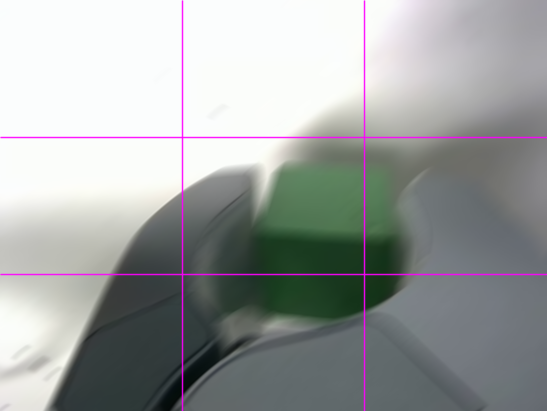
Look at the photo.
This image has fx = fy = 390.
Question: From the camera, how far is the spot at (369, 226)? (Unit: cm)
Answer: 11.1 centimetres

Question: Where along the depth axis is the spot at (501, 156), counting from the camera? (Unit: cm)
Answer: 17.4 centimetres

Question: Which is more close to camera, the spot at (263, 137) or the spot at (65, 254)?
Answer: the spot at (263, 137)

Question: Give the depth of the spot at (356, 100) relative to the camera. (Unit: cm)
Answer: 17.1 centimetres

